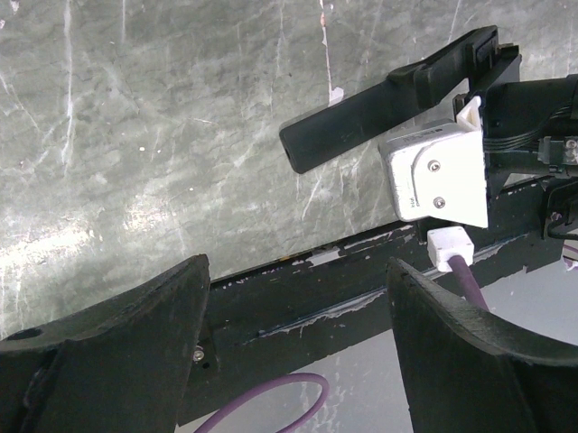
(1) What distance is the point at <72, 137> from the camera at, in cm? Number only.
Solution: 26.1
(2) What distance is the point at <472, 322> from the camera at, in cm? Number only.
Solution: 8.2
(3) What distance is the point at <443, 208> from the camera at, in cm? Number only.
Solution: 18.5
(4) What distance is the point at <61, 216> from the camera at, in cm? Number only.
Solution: 27.4
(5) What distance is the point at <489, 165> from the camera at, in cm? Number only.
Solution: 23.2
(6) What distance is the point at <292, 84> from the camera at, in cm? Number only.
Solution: 30.1
